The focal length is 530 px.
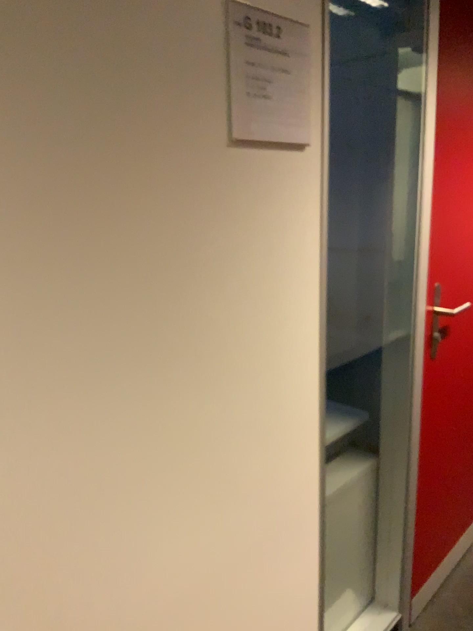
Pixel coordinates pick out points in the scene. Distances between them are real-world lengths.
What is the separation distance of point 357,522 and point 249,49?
53.1 inches

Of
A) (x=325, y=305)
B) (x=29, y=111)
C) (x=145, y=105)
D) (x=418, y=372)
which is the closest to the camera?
(x=29, y=111)

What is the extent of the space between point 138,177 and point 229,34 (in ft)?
0.96

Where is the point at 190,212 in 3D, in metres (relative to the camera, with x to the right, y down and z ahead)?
(-0.07, -0.15, 0.83)

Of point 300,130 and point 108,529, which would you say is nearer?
point 108,529

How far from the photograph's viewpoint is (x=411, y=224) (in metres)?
1.45

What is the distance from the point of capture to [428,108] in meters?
1.40

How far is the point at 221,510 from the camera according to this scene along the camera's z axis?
979 millimetres

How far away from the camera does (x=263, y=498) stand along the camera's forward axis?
1.07m

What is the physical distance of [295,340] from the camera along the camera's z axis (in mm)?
1088

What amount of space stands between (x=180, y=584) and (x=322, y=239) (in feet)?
2.37

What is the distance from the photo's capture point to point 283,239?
40.1 inches

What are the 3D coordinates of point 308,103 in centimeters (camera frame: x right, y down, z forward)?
(14, -39, 102)

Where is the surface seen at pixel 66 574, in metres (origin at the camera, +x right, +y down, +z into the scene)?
(-0.24, 0.37, 0.75)

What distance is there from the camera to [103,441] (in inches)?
30.0

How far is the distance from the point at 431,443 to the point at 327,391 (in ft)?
3.30

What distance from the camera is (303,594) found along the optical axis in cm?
123

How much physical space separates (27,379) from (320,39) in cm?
83

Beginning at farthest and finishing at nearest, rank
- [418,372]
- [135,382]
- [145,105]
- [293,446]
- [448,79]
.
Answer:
[418,372] > [448,79] > [293,446] > [135,382] > [145,105]

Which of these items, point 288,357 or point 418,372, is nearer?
point 288,357

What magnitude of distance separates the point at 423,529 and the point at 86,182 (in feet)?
5.69

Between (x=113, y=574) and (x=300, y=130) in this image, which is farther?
(x=300, y=130)

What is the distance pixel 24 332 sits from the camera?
66 centimetres
